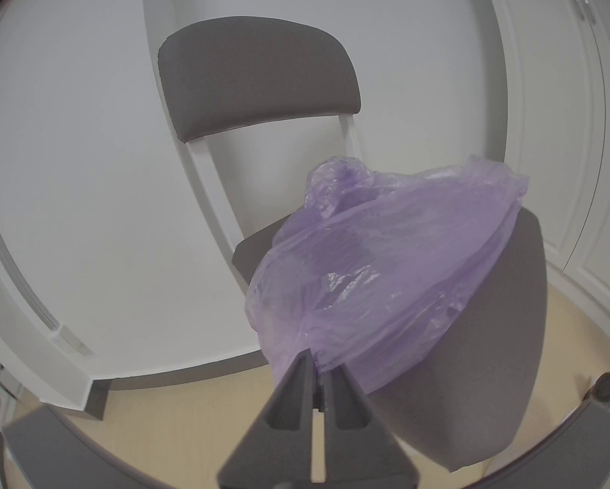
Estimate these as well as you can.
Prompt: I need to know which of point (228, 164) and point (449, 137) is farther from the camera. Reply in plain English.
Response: Point (449, 137).

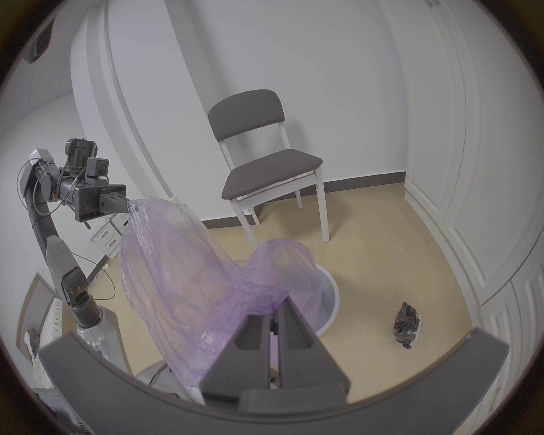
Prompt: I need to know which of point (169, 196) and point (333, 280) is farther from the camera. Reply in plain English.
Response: Point (169, 196).

